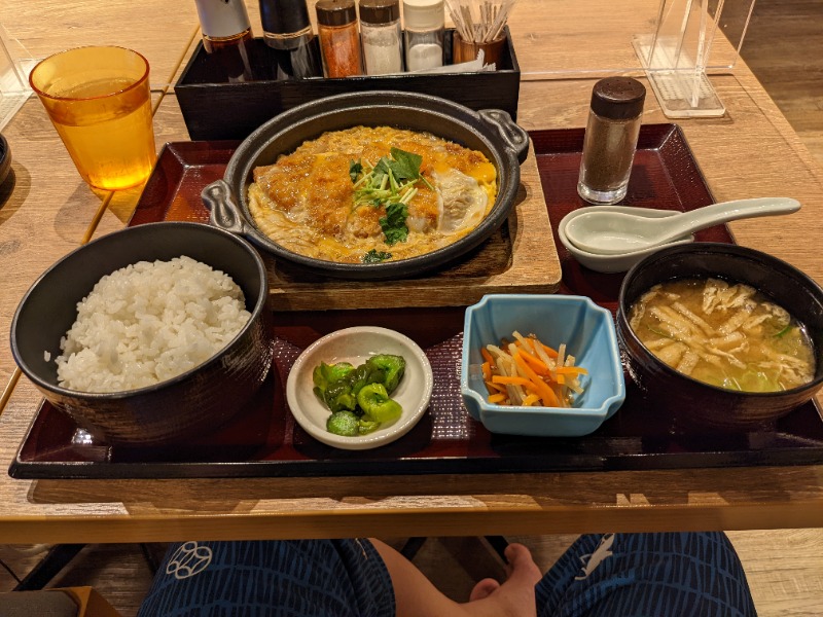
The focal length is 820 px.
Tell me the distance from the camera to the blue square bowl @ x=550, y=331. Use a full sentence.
Seen from the camera, the blue square bowl @ x=550, y=331 lies at a depth of 45.7 cm.

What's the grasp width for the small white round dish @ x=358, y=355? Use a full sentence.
The small white round dish @ x=358, y=355 is approximately 7.9 cm in width.

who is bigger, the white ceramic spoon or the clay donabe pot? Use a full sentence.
Between the white ceramic spoon and the clay donabe pot, the one that would be longer end to end is the clay donabe pot.

